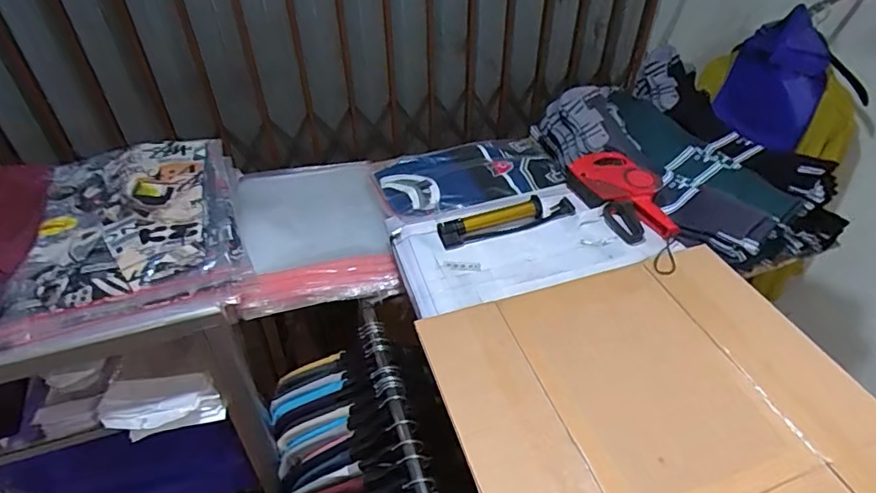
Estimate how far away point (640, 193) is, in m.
0.915
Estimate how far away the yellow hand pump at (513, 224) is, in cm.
93.7
